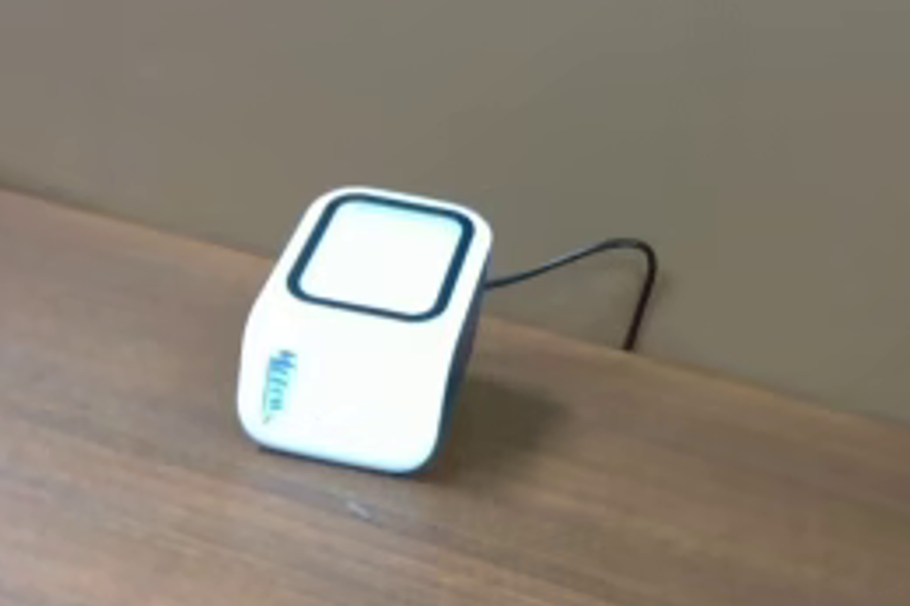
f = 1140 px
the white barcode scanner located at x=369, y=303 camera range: 496 millimetres
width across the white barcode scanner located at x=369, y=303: 94 millimetres
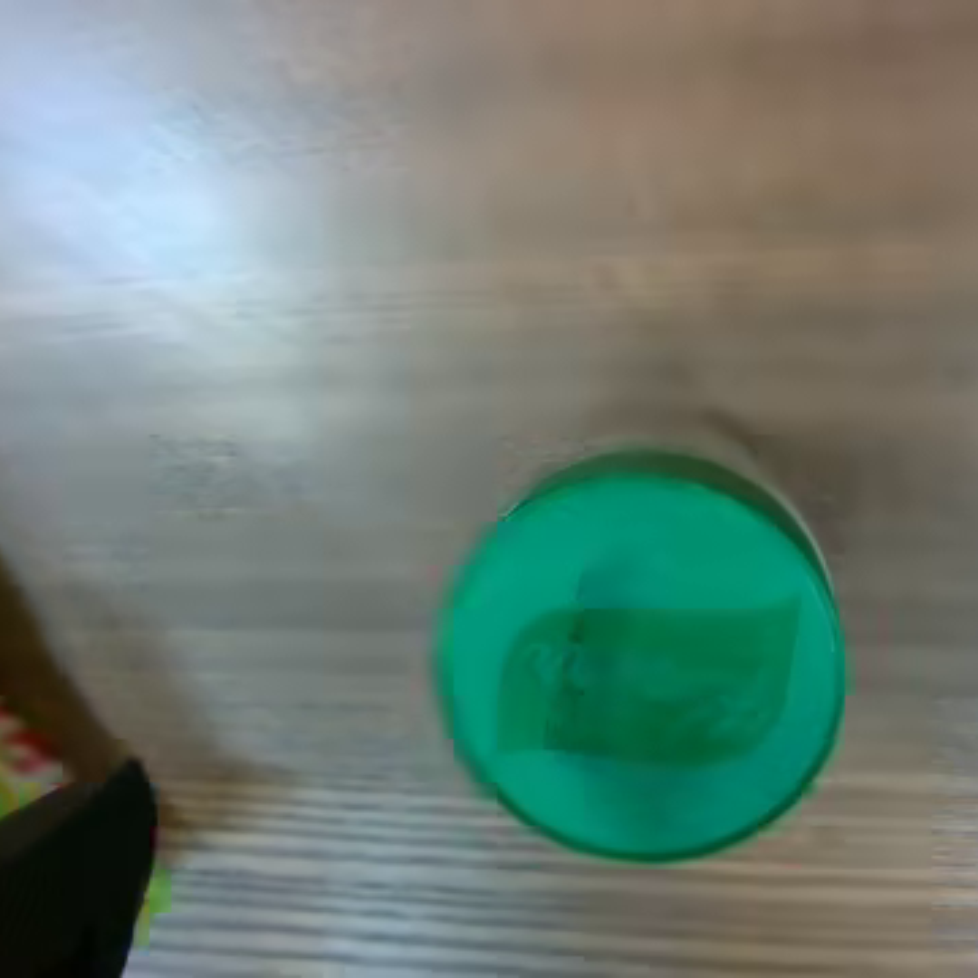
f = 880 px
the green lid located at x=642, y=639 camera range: 134 millimetres
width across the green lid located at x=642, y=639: 63 millimetres
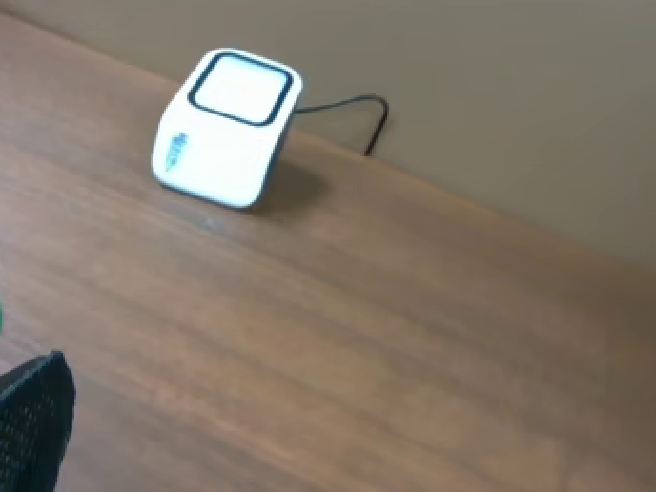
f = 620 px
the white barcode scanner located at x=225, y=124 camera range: 477 millimetres
